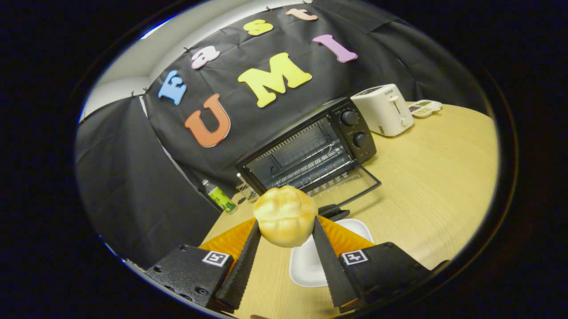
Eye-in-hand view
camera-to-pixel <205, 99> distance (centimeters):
71.9
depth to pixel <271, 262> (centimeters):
21.9
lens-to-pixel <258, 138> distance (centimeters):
75.3
